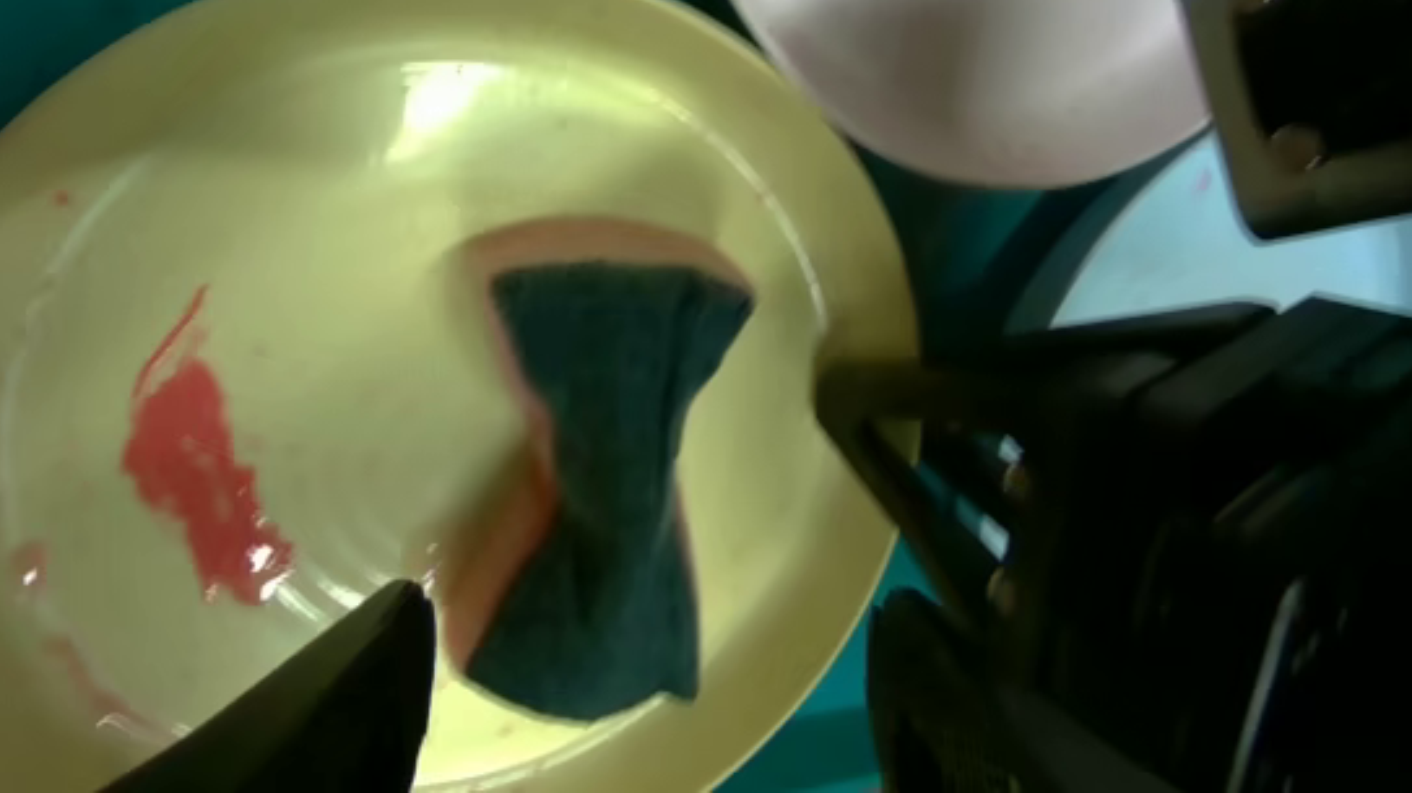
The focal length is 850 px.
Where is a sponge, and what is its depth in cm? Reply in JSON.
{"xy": [617, 300], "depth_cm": 13.6}
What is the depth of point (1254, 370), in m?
0.120
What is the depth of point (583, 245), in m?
0.163
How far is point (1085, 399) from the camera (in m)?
0.117
